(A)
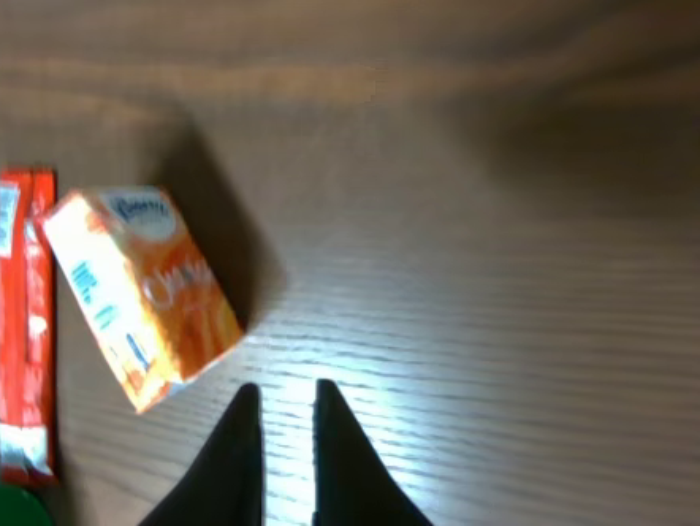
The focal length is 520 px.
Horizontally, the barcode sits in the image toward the left.
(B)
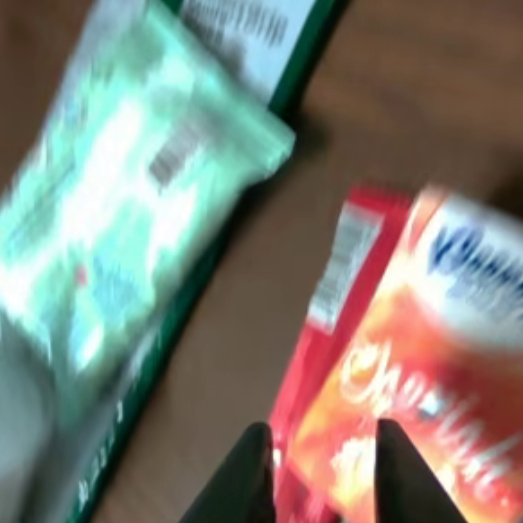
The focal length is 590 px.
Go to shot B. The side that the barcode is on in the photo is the right.
